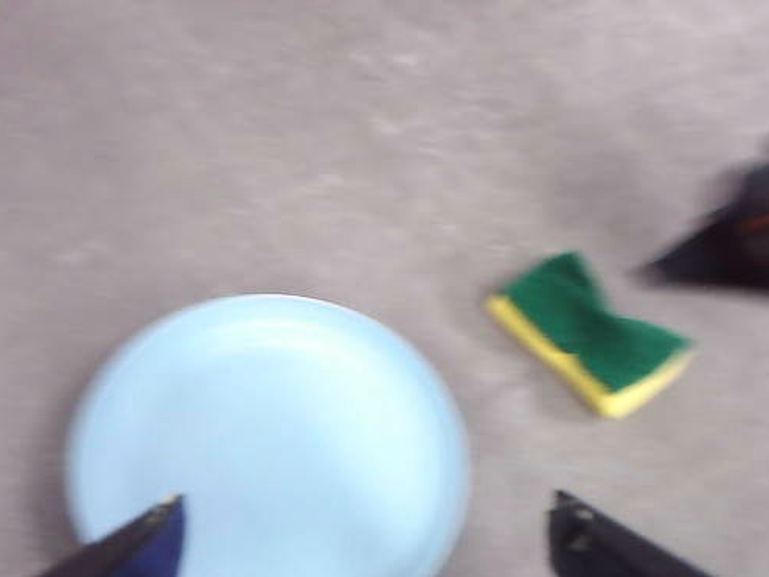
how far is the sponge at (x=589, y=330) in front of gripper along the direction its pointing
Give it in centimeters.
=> 30 cm.
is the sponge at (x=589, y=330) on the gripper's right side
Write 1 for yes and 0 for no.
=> 1
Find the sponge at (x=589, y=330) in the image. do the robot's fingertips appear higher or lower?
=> Lower.
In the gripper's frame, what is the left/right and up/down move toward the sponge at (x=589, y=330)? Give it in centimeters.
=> Right by 14 cm / down by 6 cm.
